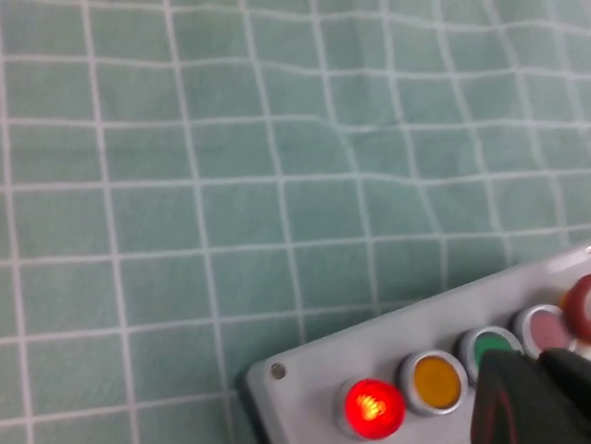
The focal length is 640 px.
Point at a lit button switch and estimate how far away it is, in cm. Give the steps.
Position in the image: (374, 409)
Edge pixels: (344, 409), (405, 409)
Apparent size = 405 − 344 = 61 px
Actual size ≈ 2.5 cm
Depth = focal length × actual size ÷ apparent size = 640 × 2.5 ÷ 61 = 26.2 cm
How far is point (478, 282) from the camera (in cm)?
31.4
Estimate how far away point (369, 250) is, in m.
0.370
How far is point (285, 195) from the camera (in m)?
0.366
